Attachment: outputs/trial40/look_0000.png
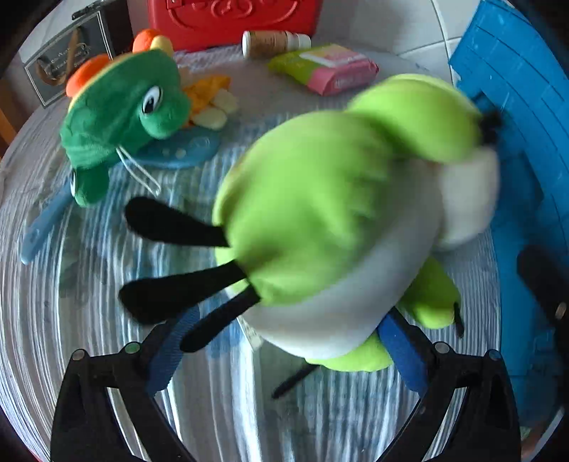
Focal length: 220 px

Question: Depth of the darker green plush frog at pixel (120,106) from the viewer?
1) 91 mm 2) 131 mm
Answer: 1

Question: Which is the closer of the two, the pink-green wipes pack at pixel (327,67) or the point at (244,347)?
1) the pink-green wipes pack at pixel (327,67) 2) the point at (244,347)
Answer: 2

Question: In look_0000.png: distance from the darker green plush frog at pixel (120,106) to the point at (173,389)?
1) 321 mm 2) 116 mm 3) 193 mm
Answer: 3

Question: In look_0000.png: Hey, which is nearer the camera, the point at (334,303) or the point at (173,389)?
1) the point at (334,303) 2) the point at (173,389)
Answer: 1

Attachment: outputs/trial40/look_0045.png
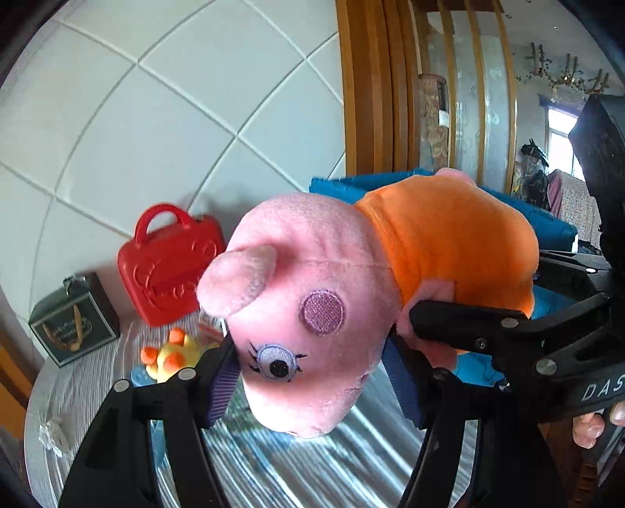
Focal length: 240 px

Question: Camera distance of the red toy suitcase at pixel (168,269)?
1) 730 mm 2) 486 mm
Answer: 2

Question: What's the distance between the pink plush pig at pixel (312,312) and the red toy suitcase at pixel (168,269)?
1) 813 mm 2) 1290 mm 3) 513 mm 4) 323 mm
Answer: 3

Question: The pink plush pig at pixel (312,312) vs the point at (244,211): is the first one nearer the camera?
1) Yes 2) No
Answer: 1

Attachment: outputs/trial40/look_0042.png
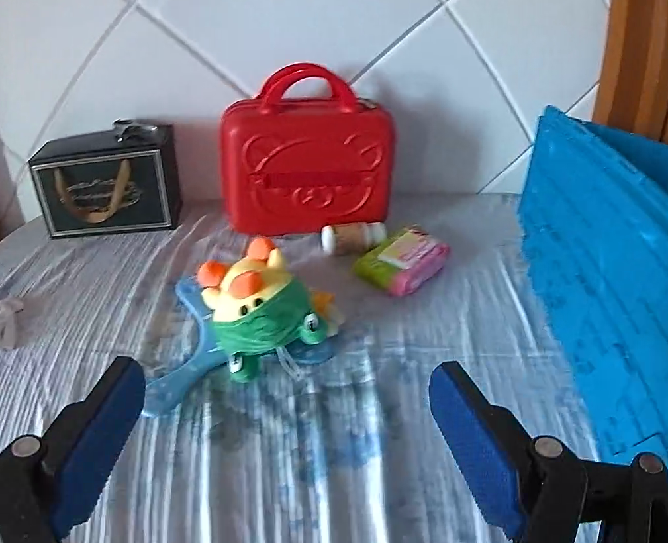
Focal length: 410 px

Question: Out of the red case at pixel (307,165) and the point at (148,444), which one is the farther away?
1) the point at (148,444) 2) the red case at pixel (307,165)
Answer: 2

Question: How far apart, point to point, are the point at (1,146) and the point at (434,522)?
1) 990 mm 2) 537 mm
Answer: 1

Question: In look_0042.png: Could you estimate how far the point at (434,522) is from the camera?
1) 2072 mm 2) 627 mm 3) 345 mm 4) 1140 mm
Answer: 3

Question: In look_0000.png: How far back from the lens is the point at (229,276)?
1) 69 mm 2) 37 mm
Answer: 1

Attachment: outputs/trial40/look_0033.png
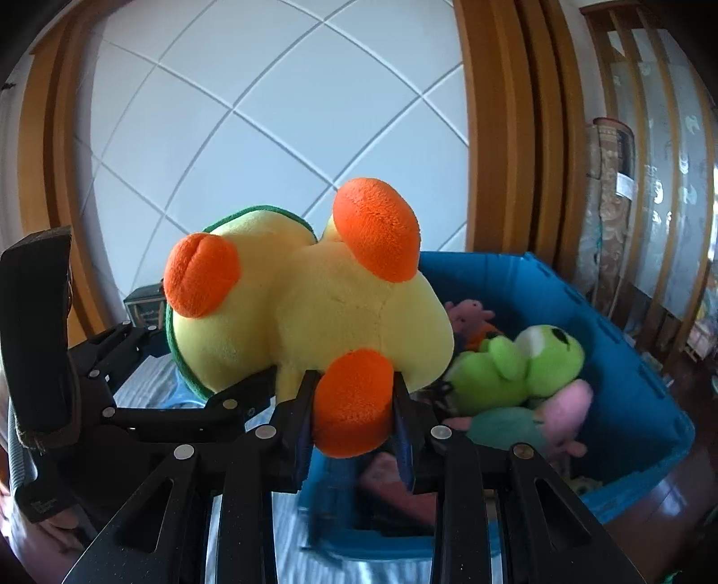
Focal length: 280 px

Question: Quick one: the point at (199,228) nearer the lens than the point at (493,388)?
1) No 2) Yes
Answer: 1

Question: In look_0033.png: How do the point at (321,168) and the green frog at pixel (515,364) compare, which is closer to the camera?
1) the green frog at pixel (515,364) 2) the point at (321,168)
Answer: 1

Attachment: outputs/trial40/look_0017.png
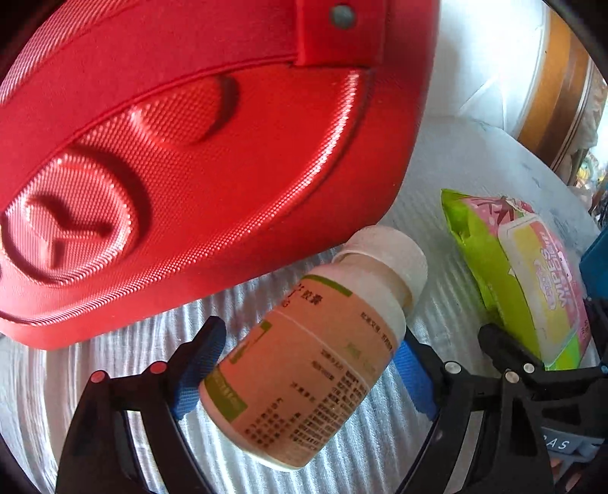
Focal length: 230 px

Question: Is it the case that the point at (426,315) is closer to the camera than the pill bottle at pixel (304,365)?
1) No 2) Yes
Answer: 1

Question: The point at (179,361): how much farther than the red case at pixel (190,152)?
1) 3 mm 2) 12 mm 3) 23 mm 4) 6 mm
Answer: 3

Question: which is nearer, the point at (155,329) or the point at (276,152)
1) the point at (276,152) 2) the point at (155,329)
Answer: 1

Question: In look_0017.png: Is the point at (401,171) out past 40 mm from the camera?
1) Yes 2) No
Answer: 1

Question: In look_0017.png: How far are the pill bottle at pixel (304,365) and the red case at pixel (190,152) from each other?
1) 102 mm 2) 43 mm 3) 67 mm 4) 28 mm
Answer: 3

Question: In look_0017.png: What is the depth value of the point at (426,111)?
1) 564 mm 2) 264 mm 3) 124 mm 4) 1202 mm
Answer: 2

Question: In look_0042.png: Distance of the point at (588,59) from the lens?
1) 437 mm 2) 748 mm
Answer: 2

